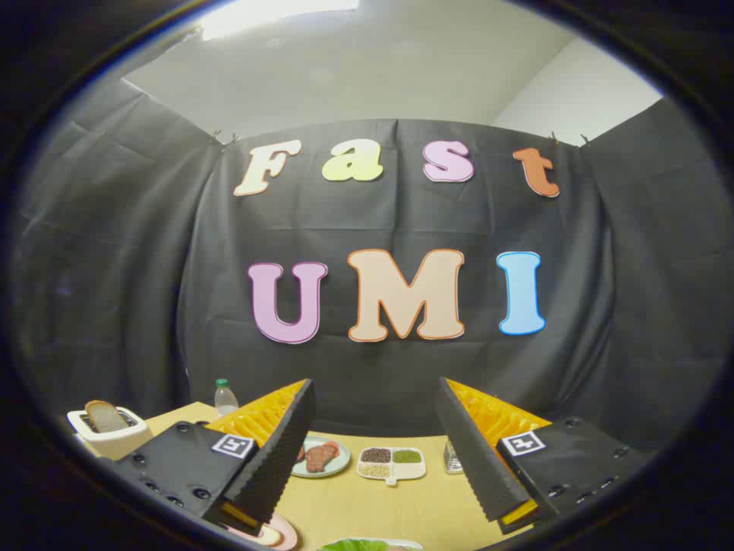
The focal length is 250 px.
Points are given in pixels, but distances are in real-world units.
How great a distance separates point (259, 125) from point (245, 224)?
64.76 inches

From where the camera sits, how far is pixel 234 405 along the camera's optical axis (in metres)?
0.48

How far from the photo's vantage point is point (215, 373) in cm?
75.7

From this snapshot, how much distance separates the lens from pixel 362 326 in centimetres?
73.6

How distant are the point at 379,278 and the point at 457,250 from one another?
0.27 metres

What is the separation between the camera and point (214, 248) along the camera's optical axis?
34.18 inches

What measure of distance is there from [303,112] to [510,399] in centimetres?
254.9

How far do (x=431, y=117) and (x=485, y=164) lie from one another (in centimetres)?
154.3

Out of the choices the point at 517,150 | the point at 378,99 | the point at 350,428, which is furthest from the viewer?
the point at 378,99

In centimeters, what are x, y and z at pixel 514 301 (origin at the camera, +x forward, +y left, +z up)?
(68.6, -46.3, -9.2)

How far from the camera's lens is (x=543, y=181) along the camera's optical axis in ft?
2.47

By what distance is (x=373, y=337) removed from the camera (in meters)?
0.72

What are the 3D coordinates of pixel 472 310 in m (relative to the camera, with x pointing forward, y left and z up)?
(0.704, -0.319, -0.119)

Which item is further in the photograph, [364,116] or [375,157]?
[364,116]

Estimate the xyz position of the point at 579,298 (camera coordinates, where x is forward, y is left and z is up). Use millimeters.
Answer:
(627, -723, -80)

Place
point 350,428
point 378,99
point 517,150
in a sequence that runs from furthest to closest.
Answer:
1. point 378,99
2. point 517,150
3. point 350,428

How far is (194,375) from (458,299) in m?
1.02

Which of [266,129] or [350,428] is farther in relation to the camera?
[266,129]

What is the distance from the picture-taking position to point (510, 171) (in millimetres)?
779

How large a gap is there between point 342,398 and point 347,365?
5.14 inches

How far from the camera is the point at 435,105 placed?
66.20 inches

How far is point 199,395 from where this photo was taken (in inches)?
27.80

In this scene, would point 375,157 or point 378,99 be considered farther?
point 378,99
